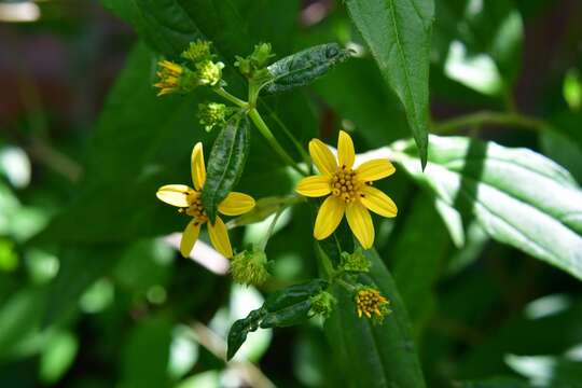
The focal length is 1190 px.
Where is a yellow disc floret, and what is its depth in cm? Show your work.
Location: (371, 303)
Edge pixels: (357, 291), (386, 315)
Size in pixels = √((386 - 357)² + (315 - 291)²) = 38 px
Real size ≈ 1.0 cm
Depth = focal length · real size / size in pixels = 1190 · 1.0 / 38 = 31.3 cm
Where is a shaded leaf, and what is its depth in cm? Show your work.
Location: (276, 313)
Edge pixels: (227, 342), (326, 281)
Size in pixels = √((326 - 227)² + (342 - 281)²) = 116 px
Real size ≈ 3.0 cm
Depth = focal length · real size / size in pixels = 1190 · 3.0 / 116 = 30.8 cm
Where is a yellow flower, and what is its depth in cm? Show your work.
Location: (346, 190)
Edge pixels: (317, 139), (371, 246)
Size in pixels = √((371 - 317)² + (246 - 139)²) = 120 px
Real size ≈ 3.3 cm
Depth = focal length · real size / size in pixels = 1190 · 3.3 / 120 = 32.7 cm
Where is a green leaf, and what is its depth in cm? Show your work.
Location: (225, 164)
Edge pixels: (210, 221), (243, 116)
Size in pixels = √((243 - 210)² + (221 - 116)²) = 110 px
Real size ≈ 2.8 cm
Depth = focal length · real size / size in pixels = 1190 · 2.8 / 110 = 30.3 cm
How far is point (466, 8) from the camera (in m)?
0.44
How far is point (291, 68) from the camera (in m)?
0.32
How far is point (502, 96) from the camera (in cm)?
45.3
